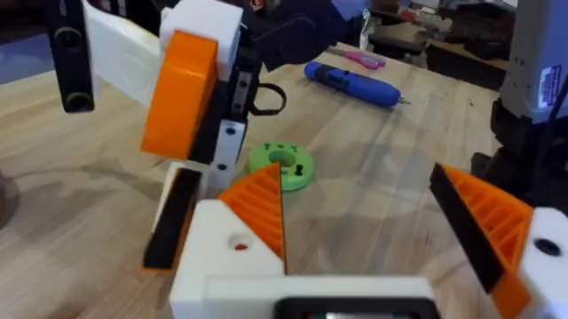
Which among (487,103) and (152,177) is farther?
(487,103)

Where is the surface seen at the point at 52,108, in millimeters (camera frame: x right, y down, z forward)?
(-336, -80, 476)

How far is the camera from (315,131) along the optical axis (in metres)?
0.543

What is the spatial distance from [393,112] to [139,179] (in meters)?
0.491

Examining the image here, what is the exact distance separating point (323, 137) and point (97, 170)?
32.8cm

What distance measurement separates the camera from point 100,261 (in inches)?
11.72

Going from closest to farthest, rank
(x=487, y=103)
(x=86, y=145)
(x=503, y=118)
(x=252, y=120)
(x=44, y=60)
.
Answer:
(x=503, y=118), (x=86, y=145), (x=252, y=120), (x=487, y=103), (x=44, y=60)

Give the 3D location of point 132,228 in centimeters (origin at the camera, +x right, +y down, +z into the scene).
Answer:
(-15.3, 6.7, 33.2)

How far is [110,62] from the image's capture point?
0.899ft

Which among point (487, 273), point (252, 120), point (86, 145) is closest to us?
point (487, 273)

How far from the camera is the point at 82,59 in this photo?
0.907ft

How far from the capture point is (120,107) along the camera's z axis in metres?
0.504

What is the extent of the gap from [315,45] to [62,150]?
0.339 m

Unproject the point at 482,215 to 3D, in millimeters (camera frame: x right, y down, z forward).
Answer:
(86, 23, 139)

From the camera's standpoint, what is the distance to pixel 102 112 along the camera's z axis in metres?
0.487

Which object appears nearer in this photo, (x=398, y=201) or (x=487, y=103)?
(x=398, y=201)

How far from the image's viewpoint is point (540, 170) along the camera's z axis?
0.362 meters

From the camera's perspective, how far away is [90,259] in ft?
0.979

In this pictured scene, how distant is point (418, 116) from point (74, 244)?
61.3 centimetres

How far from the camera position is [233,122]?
0.806 ft

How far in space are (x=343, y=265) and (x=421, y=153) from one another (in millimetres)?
292

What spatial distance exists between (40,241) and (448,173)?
1.144ft

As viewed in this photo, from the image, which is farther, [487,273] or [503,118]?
[503,118]
